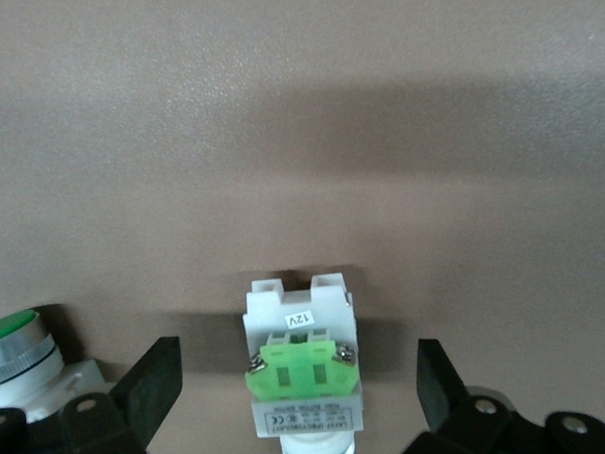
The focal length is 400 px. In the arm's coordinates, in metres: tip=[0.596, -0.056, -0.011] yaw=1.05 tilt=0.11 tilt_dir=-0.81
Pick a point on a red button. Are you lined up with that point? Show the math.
Red button: pixel (300, 372)
Spot straight below the gripper: (299, 361)
Offset right in the picture ≈ 0.005 m
Offset up in the picture ≈ 0.016 m (as if seen from straight overhead; perspective puts the point's pixel below the landing spot)
Picture right, in the arm's axes = (cos(yaw), sin(yaw)) = (cos(1.05), sin(1.05)) = (0.498, 0.867)
Picture up, in the arm's axes = (-sin(yaw), cos(yaw)) = (-0.867, 0.498)
Move = offset right × picture right + offset up × picture up = 0.005 × (0.498, 0.867) + 0.016 × (-0.867, 0.498) = (-0.011, 0.012) m
Goal = tip + move = (0.596, -0.056) + (-0.011, 0.012) = (0.585, -0.044) m
Length of the move = √((-0.011)² + 0.012²) = 0.016 m
Lined up (within 0.02 m)? 0.016 < 0.02, so yes
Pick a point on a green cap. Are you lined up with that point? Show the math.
Green cap: pixel (9, 324)
Spot straight below the gripper: (299, 361)
Offset right in the picture ≈ -0.103 m
Offset up in the picture ≈ 0.025 m
Picture right, in the arm's axes = (cos(yaw), sin(yaw)) = (cos(1.05), sin(1.05)) = (0.498, 0.867)
Picture up, in the arm's axes = (-sin(yaw), cos(yaw)) = (-0.867, 0.498)
Move = offset right × picture right + offset up × picture up = -0.103 × (0.498, 0.867) + 0.025 × (-0.867, 0.498) = (-0.073, -0.077) m
Goal = tip + move = (0.596, -0.056) + (-0.073, -0.077) = (0.523, -0.133) m
Length of the move = √((-0.073)² + (-0.077)²) = 0.106 m
Lined up (within 0.02 m)? 0.106 ≥ 0.02, so no
